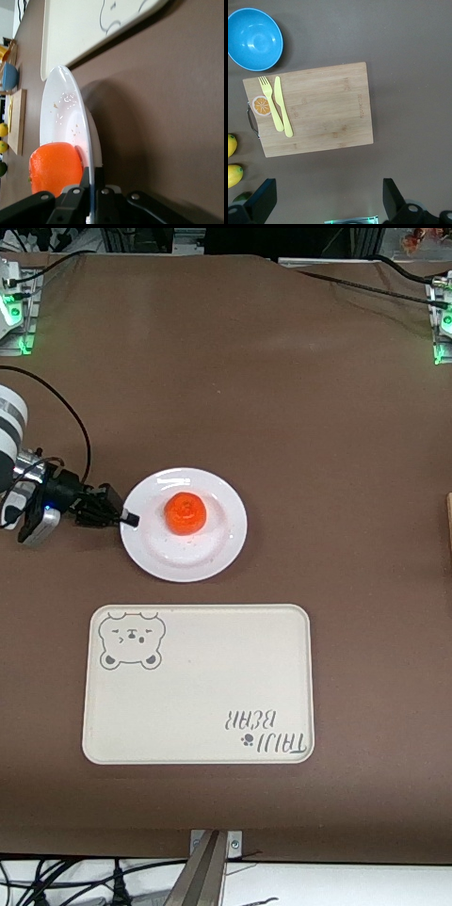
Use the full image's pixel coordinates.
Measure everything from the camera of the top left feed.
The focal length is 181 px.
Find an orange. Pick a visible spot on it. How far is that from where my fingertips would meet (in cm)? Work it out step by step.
Where the fingertips would meet: pixel (95, 178), depth ~ 16.4 cm
Orange: pixel (52, 168), depth ~ 20.3 cm
Forward = object depth - fingertip depth = 20.3 - 16.4 = 3.9 cm
Right of the fingertips ~ -5.1 cm
Down from the fingertips ~ 0.3 cm
Distance = sqrt(forward**2 + right**2 + down**2) = sqrt(3.9**2 + (-5.1)**2 + 0.3**2) = 6.4 cm
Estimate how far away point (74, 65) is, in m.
0.298
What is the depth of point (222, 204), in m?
0.105
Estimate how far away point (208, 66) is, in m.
0.117
